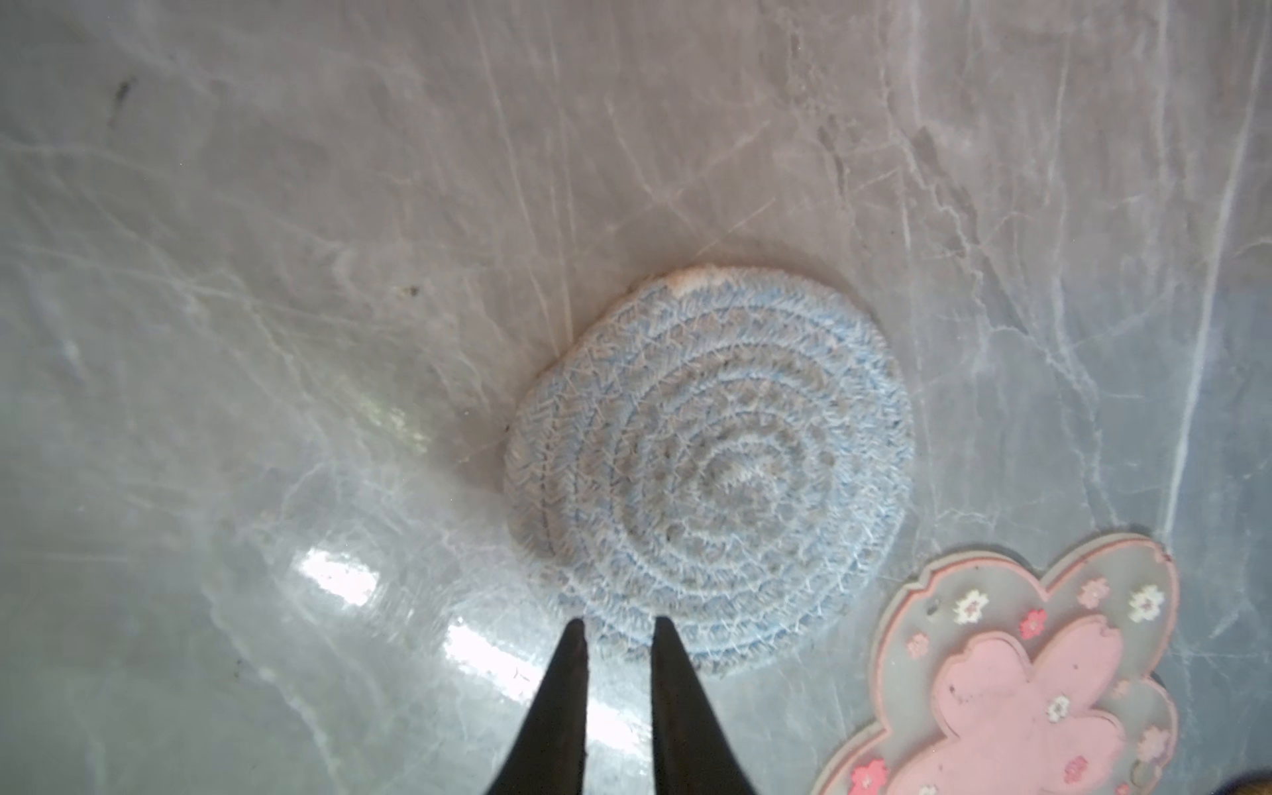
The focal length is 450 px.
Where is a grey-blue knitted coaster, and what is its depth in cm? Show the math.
Location: (713, 442)
Endpoints: (542, 574), (891, 356)
Apparent span = sqrt((891 - 542)**2 + (574 - 356)**2) = 411 px
Actual span ~ 10.8 cm
Distance from the camera = focal length * actual span / apparent span = 450 * 10.8 / 411 = 11.8 cm
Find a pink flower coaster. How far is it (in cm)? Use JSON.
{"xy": [1022, 702], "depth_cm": 15.5}
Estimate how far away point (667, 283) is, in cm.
10.7
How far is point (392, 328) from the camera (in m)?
0.098
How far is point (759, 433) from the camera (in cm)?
11.8
